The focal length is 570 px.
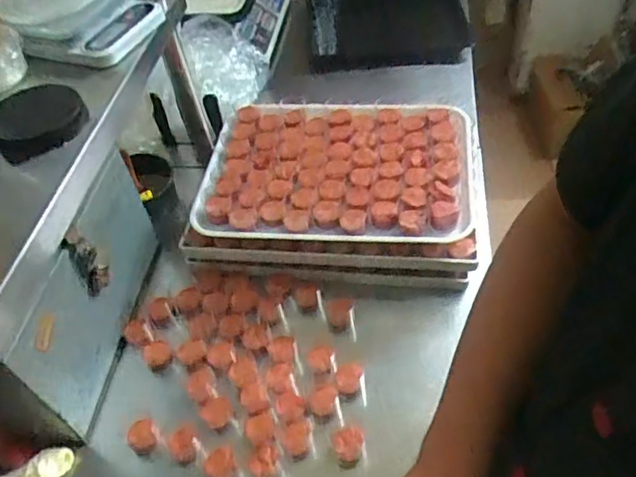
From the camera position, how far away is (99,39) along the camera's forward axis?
0.838 meters

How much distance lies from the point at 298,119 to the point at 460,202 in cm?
33.1

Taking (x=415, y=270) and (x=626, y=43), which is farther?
(x=626, y=43)

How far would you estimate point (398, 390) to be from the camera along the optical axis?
2.553 ft

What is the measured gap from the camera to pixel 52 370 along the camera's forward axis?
713 millimetres

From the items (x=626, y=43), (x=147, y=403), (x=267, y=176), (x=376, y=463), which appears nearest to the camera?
(x=376, y=463)

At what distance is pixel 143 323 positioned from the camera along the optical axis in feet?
2.804

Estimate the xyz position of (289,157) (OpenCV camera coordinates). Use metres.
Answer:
(-0.045, -0.132, 0.947)

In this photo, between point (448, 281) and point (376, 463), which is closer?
point (376, 463)

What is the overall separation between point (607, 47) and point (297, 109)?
149.6 cm

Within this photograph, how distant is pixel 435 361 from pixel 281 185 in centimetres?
35.2

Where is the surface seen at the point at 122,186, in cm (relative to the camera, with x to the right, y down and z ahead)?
(-29.5, -7.9, 88.6)

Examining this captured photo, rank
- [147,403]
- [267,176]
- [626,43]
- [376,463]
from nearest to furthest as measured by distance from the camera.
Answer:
[376,463]
[147,403]
[267,176]
[626,43]

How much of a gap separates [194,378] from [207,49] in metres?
0.680

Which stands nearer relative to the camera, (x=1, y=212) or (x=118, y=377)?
(x=1, y=212)

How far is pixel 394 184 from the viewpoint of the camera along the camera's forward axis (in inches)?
33.67

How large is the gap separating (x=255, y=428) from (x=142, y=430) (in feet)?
0.488

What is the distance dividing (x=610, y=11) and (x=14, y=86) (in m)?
2.248

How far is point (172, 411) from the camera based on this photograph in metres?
0.822

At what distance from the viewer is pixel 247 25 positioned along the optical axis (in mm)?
1301

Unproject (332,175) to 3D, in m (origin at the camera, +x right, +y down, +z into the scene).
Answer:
(0.023, -0.096, 0.874)

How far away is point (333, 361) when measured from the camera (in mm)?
765

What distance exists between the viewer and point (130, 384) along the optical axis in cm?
83.4
